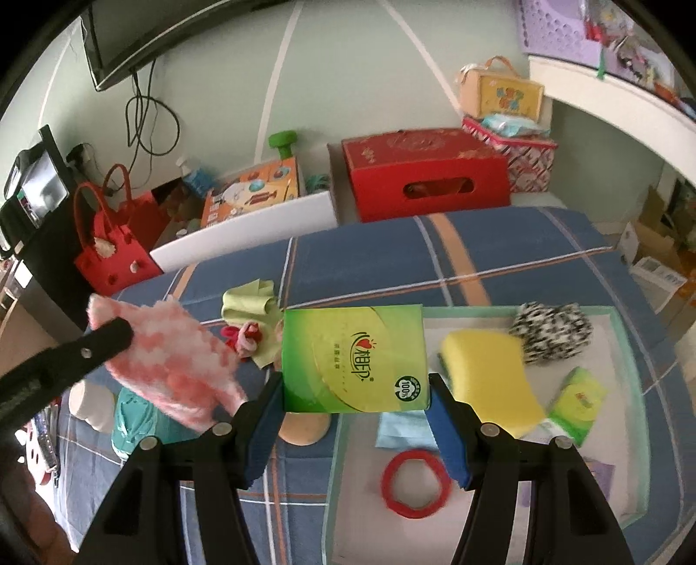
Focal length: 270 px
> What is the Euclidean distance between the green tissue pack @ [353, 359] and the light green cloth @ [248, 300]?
It comes to 20.5 cm.
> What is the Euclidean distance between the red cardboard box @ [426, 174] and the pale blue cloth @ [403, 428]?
It comes to 44.0 cm.
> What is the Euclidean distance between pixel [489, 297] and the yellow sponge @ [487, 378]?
It comes to 12.6 cm.
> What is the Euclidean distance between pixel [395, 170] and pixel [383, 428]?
It comes to 42.8 cm.
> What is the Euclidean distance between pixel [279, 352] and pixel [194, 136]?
It comes to 66.7 cm.
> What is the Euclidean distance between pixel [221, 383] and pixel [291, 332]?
It comes to 6.0 cm.
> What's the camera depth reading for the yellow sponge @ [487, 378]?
It's 17.7 cm away.
